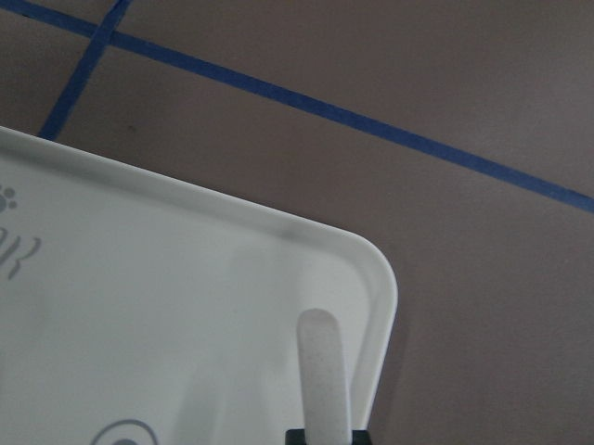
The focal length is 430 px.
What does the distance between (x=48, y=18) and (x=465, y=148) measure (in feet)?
0.86

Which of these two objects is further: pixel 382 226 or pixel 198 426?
pixel 382 226

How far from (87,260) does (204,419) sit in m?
0.10

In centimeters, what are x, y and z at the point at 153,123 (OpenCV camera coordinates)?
(-8.1, -5.8, 24.5)

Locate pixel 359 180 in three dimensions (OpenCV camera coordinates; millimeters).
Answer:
(36, -26, 251)

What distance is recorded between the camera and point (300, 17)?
0.908 ft

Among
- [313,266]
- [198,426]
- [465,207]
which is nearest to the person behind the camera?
[198,426]

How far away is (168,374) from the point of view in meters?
0.21

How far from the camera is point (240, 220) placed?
0.766 feet

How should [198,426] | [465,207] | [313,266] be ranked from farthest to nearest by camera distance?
[465,207] → [313,266] → [198,426]

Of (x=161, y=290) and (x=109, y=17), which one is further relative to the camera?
(x=109, y=17)

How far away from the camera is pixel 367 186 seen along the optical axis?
25.1cm

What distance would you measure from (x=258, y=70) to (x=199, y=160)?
2.70 inches

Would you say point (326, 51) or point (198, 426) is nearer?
point (198, 426)

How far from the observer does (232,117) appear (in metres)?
0.25

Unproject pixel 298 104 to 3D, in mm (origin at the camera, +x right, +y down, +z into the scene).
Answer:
(1, -72, 258)

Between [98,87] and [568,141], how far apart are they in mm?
289

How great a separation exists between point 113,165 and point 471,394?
0.23m

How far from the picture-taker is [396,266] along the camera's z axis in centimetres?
24.1

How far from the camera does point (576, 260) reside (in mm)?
255

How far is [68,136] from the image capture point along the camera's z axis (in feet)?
0.78

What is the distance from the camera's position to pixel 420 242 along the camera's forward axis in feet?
0.81

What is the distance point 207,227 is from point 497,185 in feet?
0.57
